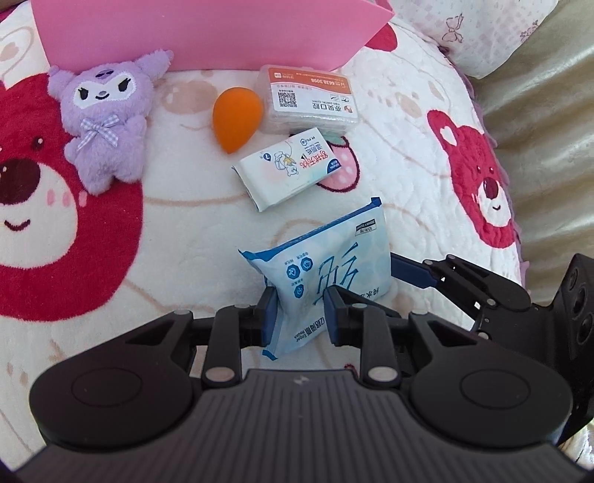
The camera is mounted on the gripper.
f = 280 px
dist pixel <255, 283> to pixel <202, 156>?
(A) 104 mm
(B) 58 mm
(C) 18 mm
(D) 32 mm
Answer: A
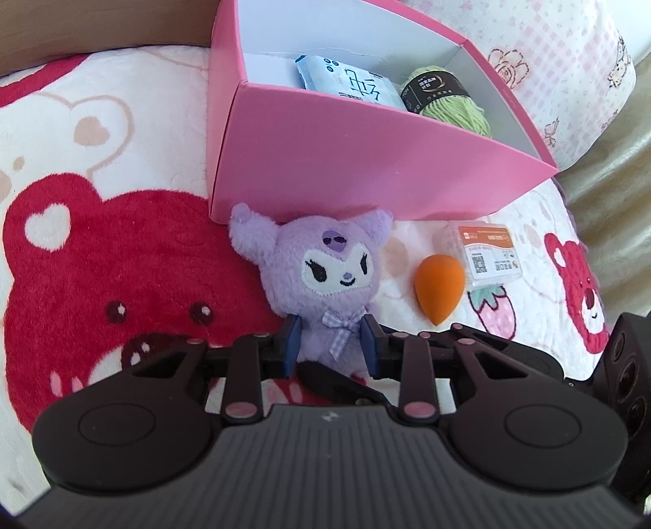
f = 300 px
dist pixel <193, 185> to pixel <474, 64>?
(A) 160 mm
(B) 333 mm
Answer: B
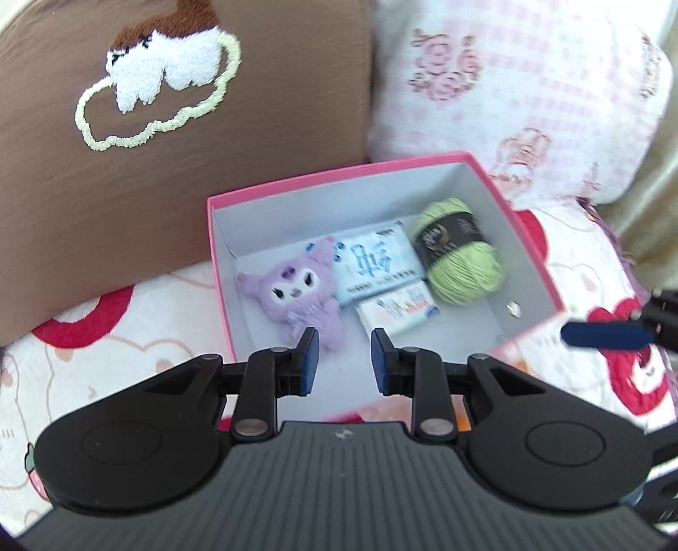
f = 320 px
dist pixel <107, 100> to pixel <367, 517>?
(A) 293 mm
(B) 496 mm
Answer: A
